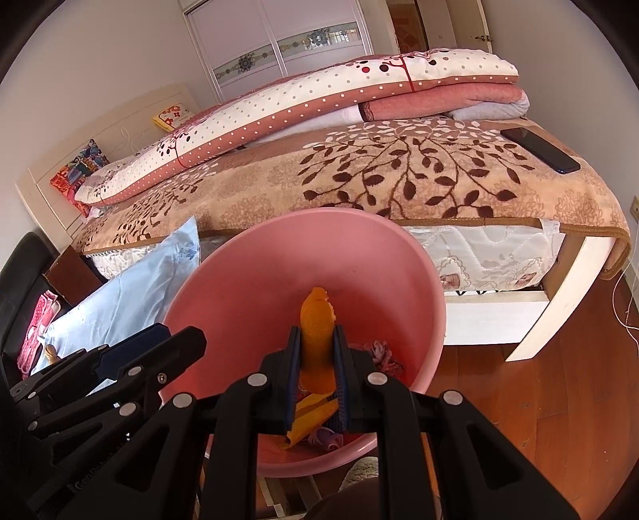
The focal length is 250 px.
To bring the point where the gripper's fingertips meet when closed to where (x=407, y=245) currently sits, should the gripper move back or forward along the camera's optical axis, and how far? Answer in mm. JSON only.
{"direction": "forward", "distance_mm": 40}

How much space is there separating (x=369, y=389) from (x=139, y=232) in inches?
23.70

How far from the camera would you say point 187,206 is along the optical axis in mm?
425

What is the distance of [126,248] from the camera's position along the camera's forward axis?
1.695ft

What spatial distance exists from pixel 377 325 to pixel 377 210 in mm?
138

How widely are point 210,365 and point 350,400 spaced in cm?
19.1

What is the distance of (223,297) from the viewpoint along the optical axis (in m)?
0.25

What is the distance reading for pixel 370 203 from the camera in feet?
0.94

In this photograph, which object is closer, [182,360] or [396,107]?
[182,360]

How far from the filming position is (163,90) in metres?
1.38

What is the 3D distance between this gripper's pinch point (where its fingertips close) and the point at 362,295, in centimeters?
15.3

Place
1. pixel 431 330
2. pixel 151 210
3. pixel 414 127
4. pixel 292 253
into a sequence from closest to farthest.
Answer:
pixel 431 330 < pixel 292 253 < pixel 414 127 < pixel 151 210

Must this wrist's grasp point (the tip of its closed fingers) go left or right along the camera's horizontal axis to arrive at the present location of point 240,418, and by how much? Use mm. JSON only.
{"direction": "left", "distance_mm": 23}

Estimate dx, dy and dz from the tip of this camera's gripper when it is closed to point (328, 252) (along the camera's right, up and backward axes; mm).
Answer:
(11, 56, -127)

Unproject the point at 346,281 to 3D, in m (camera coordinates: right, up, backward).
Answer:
(0.032, -0.010, -0.273)

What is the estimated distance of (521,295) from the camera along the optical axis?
336 mm

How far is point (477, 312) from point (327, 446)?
352 mm

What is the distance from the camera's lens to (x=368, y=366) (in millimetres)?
89

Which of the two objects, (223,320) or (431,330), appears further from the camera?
(223,320)

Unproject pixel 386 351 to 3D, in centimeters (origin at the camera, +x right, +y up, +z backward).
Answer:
(8.2, -9.5, -27.4)

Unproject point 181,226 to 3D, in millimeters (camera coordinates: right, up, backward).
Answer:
(-229, 76, -364)

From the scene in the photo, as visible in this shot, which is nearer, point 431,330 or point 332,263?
point 431,330

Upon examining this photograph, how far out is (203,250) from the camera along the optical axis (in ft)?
1.30

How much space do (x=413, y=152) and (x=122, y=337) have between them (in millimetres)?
467

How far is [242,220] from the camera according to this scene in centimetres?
35.7

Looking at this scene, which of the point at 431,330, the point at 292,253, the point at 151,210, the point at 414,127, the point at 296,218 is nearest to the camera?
the point at 431,330

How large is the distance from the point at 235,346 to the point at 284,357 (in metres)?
0.19
